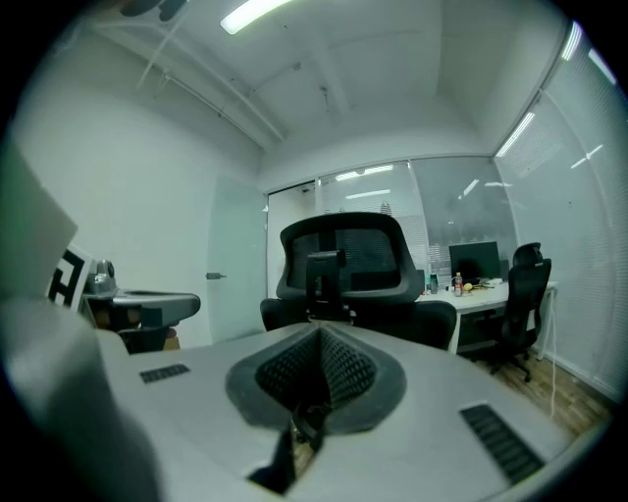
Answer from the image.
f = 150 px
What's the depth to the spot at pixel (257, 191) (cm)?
I'd estimate 229.6 centimetres.
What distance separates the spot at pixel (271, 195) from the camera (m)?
Around 2.429 metres.
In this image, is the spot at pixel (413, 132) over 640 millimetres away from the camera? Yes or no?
yes
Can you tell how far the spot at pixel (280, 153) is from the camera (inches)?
About 94.9 inches.
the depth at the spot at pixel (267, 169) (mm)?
Its depth is about 2480 millimetres.
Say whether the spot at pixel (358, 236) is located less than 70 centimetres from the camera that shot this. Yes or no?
yes
